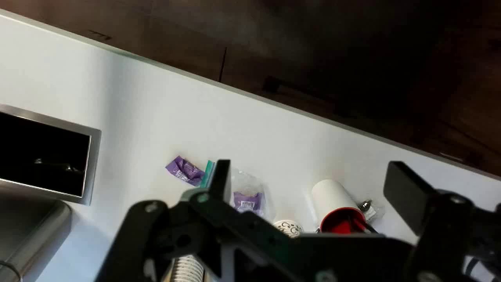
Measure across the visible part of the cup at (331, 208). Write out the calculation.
Physical size: about 8.1 cm
Endpoints: (315, 213), (354, 202)
Size in the image = sqrt((354 - 315)^2 + (213 - 202)^2) = 41 px
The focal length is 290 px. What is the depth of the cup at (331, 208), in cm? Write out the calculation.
Depth = focal length * physical size / size in the image = 290 * 8.1 / 41 = 57.3 cm
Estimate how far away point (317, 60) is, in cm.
146.1
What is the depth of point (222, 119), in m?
0.56
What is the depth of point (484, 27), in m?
1.22
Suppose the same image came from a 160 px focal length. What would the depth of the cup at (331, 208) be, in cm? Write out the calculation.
Depth = focal length * physical size / size in the image = 160 * 8.1 / 41 = 31.6 cm
